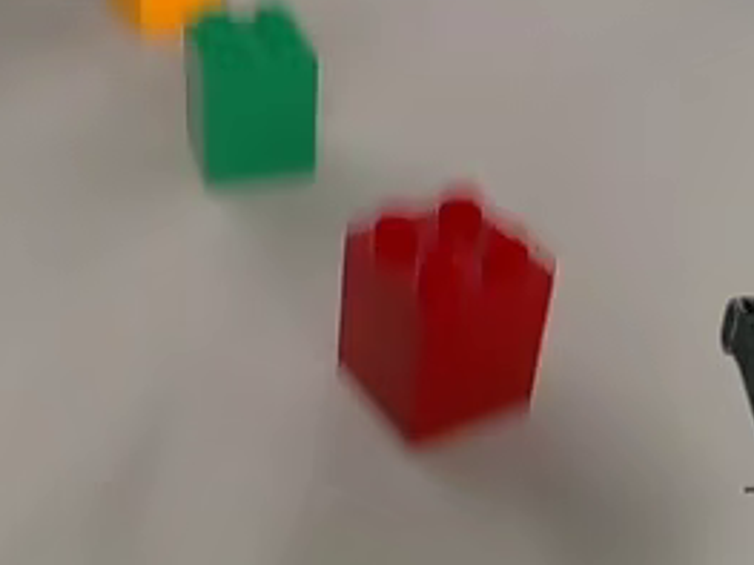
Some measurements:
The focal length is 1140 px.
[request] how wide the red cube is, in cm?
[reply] 4.2
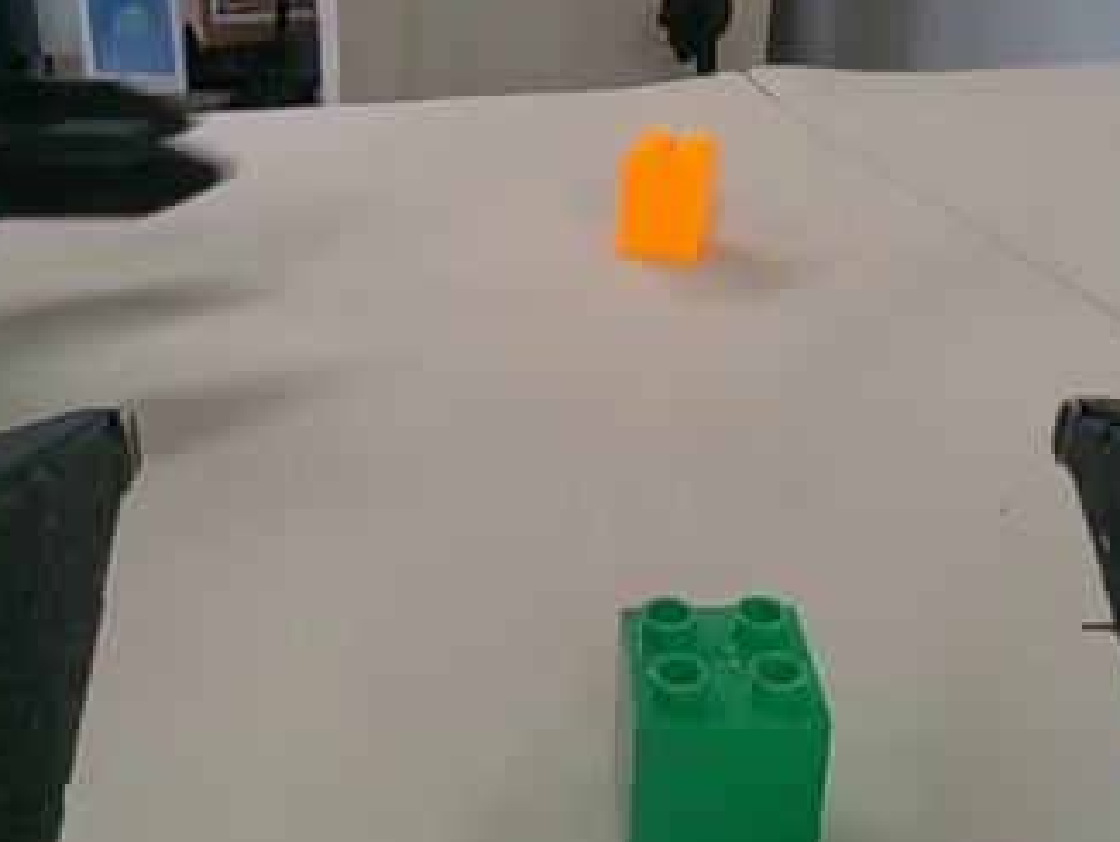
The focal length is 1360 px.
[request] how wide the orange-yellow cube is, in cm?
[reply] 3.4
